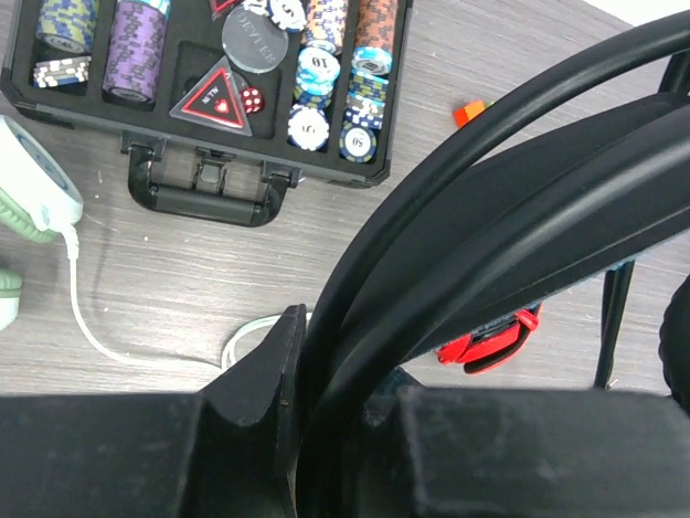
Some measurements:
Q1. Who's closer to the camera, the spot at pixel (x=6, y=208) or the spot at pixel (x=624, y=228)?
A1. the spot at pixel (x=624, y=228)

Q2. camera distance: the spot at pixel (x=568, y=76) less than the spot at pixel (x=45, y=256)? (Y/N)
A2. Y

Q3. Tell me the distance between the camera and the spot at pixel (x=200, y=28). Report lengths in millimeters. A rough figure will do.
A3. 403 mm

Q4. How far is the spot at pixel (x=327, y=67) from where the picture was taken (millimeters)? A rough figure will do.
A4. 441 mm

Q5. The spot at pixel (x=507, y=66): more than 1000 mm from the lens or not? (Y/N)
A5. N

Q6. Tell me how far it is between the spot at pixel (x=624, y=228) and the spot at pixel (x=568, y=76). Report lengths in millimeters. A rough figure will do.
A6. 26 mm

